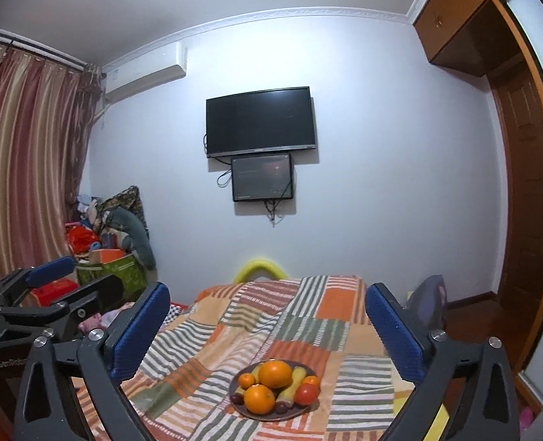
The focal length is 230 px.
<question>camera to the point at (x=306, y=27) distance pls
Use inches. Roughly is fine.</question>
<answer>54 in</answer>
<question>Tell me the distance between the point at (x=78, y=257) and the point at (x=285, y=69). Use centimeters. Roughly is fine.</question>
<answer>211 cm</answer>
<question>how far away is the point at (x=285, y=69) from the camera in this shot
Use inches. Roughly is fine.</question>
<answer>57 in</answer>
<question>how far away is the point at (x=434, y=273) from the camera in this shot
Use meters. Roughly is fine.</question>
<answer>1.43 m</answer>
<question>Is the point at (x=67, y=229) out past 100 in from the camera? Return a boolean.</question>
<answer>false</answer>
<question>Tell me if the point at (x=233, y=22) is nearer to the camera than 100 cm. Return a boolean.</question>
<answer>false</answer>
